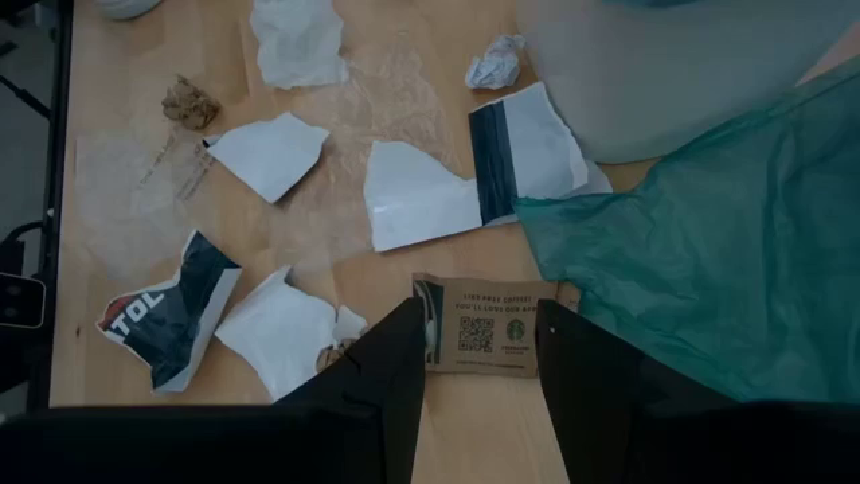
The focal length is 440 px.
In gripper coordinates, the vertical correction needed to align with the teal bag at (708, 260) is 4.1 centimetres down.
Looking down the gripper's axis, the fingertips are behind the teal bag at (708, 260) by 13.4 centimetres.
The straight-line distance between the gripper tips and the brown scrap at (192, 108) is 39.0 centimetres.
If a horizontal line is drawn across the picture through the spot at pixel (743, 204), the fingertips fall below it.
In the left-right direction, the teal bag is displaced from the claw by 14.3 centimetres right.
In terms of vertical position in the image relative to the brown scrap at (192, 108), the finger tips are further down.
